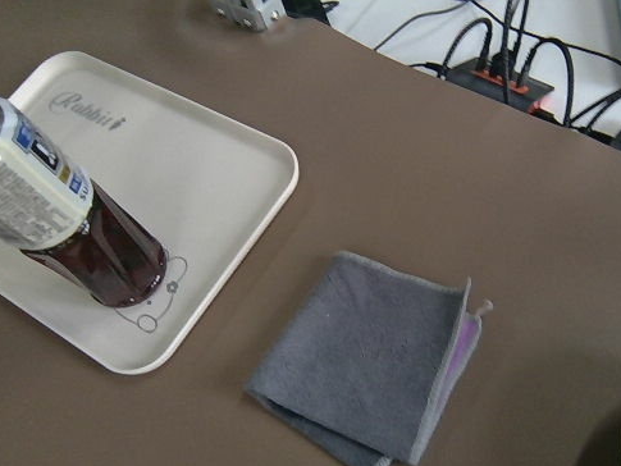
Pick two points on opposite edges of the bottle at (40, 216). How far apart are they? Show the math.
Actual span ≈ 6.5 cm
Edge pixels: (14, 246), (84, 170)
Span in the image = √((84 − 14)² + (246 − 170)²) = 103 px
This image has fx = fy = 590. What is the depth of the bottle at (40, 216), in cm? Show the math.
Depth = focal length × actual span / span in the image = 590 × 6.5 / 103 = 37.2 cm
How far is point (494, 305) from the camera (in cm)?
42.2
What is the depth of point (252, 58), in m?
0.56
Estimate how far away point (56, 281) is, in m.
0.49
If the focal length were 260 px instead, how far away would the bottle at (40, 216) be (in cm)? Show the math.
Depth = focal length × actual span / span in the image = 260 × 6.5 / 103 = 16.4 cm
